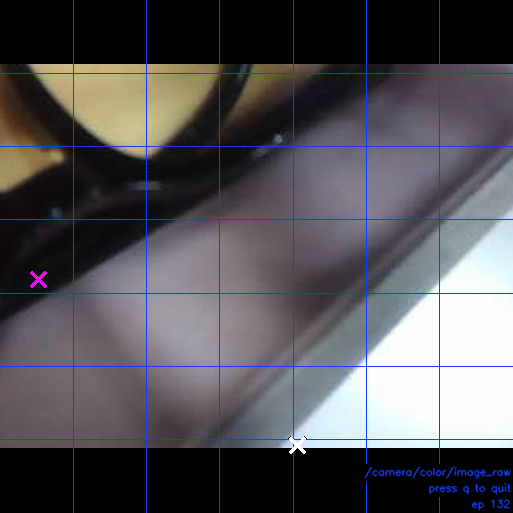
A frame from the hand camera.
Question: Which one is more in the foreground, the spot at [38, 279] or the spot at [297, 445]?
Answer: spot at [38, 279]

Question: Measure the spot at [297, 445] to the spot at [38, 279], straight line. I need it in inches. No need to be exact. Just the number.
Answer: 3

